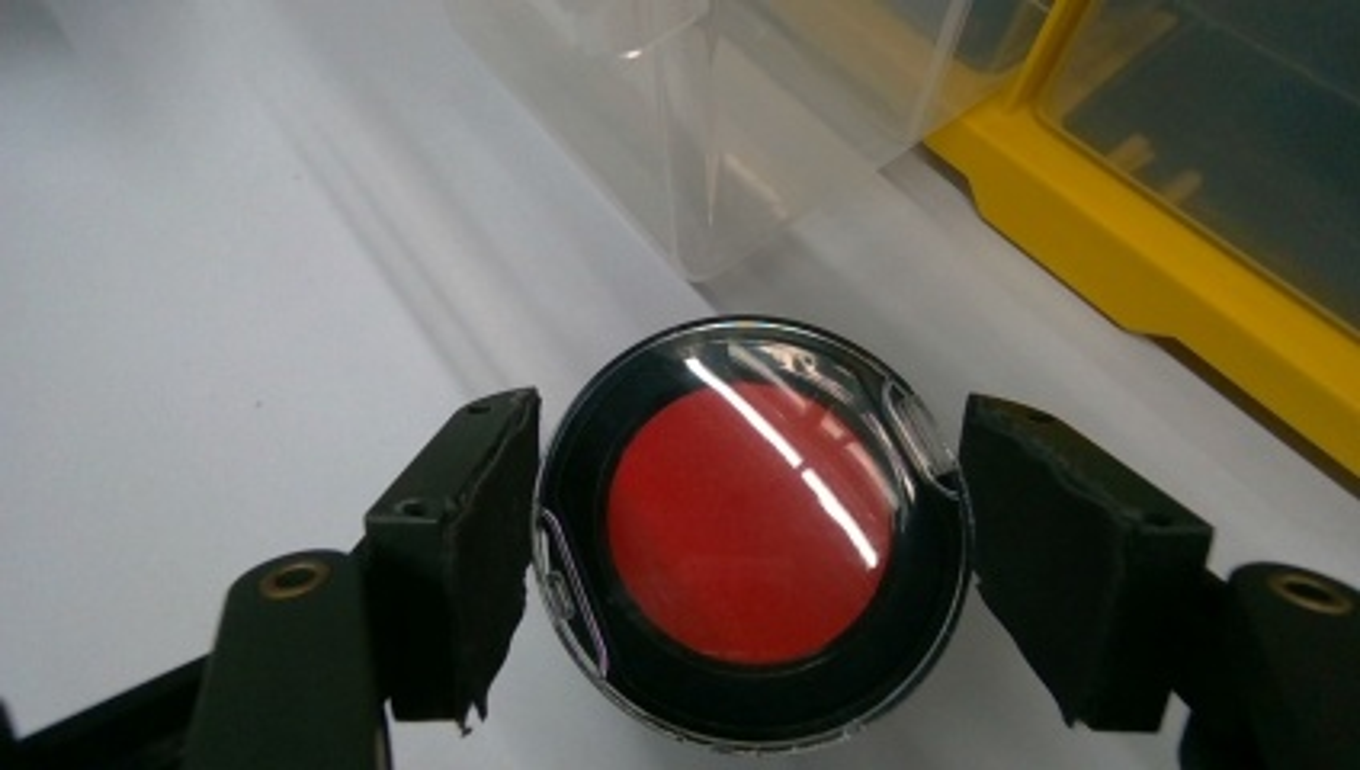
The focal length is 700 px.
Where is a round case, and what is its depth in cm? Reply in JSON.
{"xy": [752, 547], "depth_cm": 8.0}
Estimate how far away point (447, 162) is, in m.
0.20
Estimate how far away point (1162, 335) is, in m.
0.17
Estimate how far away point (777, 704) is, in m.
0.07
